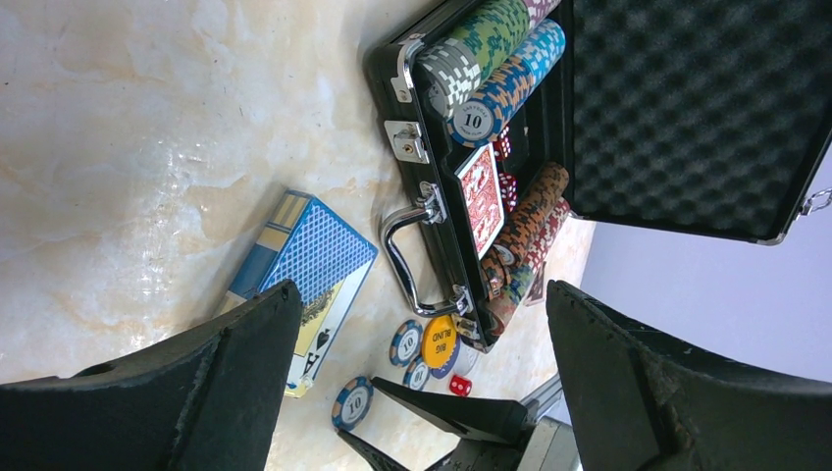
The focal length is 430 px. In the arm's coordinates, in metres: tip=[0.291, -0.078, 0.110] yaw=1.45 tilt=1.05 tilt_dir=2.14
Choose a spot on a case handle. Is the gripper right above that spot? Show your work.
Case handle: pixel (426, 213)
Spot straight below the gripper: (277, 245)
Error right in the picture: about 0.104 m
Error up in the picture: about -0.002 m
Picture right, in the arm's axes = (cos(yaw), sin(yaw)) = (cos(1.45), sin(1.45)) = (0.121, 0.993)
Picture up, in the arm's axes = (-sin(yaw), cos(yaw)) = (-0.993, 0.121)
Move = error right * picture right + error up * picture up = 0.104 * (0.121, 0.993) + (-0.002) * (-0.993, 0.121) = (0.015, 0.103) m
Goal = tip + move = (0.291, -0.078) + (0.015, 0.103) = (0.306, 0.025) m
Distance to move = sqrt(0.015^2 + 0.103^2) = 0.104 m
Lined up (within 0.02 m)? 0.104 >= 0.02, so no
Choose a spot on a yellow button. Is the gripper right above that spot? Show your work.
Yellow button: pixel (441, 331)
Spot straight below the gripper: (277, 245)
Error right in the picture: about 0.173 m
Error up in the picture: about -0.128 m
Picture right, in the arm's axes = (cos(yaw), sin(yaw)) = (cos(1.45), sin(1.45)) = (0.121, 0.993)
Picture up, in the arm's axes = (-sin(yaw), cos(yaw)) = (-0.993, 0.121)
Move = error right * picture right + error up * picture up = 0.173 * (0.121, 0.993) + (-0.128) * (-0.993, 0.121) = (0.148, 0.156) m
Goal = tip + move = (0.291, -0.078) + (0.148, 0.156) = (0.439, 0.078) m
Distance to move = sqrt(0.148^2 + 0.156^2) = 0.215 m
Lined up (within 0.02 m)? 0.215 >= 0.02, so no
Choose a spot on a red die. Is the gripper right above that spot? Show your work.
Red die: pixel (460, 383)
Spot straight below the gripper: (277, 245)
Error right in the picture: about 0.215 m
Error up in the picture: about -0.208 m
Picture right, in the arm's axes = (cos(yaw), sin(yaw)) = (cos(1.45), sin(1.45)) = (0.121, 0.993)
Picture up, in the arm's axes = (-sin(yaw), cos(yaw)) = (-0.993, 0.121)
Move = error right * picture right + error up * picture up = 0.215 * (0.121, 0.993) + (-0.208) * (-0.993, 0.121) = (0.233, 0.188) m
Goal = tip + move = (0.291, -0.078) + (0.233, 0.188) = (0.524, 0.110) m
Distance to move = sqrt(0.233^2 + 0.188^2) = 0.299 m
Lined up (within 0.02 m)? 0.299 >= 0.02, so no
